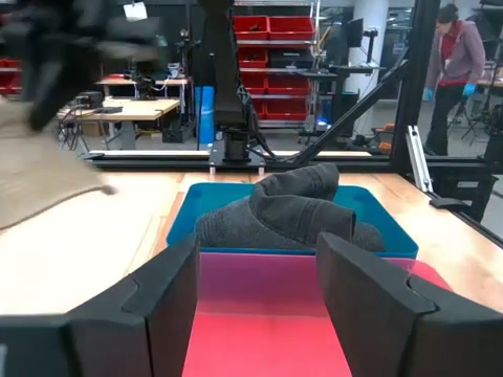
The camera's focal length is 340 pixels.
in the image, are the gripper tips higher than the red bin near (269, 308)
Yes
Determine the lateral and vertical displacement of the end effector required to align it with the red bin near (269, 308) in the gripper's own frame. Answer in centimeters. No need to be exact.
3 cm right, then 18 cm down
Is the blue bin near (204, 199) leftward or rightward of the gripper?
Left
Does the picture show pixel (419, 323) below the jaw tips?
Yes
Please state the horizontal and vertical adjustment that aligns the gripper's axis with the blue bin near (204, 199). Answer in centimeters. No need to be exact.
5 cm left, then 13 cm down
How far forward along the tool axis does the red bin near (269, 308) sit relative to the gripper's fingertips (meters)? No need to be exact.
Approximately 0.19 m
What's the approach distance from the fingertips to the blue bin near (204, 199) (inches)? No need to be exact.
Approximately 15 in
